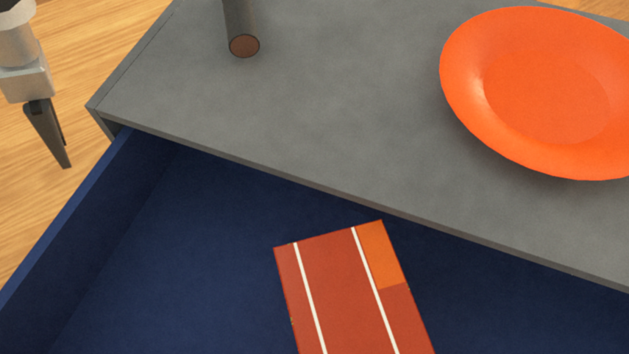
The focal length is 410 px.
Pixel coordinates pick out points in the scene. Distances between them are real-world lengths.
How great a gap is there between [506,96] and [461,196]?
8.1cm

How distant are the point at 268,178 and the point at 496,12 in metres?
0.206

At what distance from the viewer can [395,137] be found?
25.2 cm

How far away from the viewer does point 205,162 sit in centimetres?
34.7

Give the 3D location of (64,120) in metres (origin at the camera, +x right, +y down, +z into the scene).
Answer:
(-0.441, -0.100, 0.723)

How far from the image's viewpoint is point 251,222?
0.319m

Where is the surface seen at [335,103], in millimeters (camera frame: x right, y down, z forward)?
(13, -48, 266)

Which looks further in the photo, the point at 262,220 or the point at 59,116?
the point at 59,116

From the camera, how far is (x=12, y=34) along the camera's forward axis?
0.389m

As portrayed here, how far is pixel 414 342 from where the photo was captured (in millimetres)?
206

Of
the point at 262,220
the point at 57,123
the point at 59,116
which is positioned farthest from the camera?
the point at 59,116

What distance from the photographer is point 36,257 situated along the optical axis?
0.239 meters

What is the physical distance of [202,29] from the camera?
300 millimetres

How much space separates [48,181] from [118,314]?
0.486 metres

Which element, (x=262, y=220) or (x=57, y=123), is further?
(x=57, y=123)

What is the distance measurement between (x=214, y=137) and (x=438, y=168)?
0.136 metres

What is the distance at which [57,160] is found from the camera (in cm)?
51.6

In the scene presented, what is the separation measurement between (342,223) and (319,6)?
0.167 metres

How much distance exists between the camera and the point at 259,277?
297mm

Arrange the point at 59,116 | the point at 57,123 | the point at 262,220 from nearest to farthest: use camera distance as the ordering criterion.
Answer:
1. the point at 262,220
2. the point at 57,123
3. the point at 59,116

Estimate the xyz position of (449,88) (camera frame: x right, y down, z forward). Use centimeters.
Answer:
(8.3, -5.4, 25.2)

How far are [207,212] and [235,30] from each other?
0.456 feet
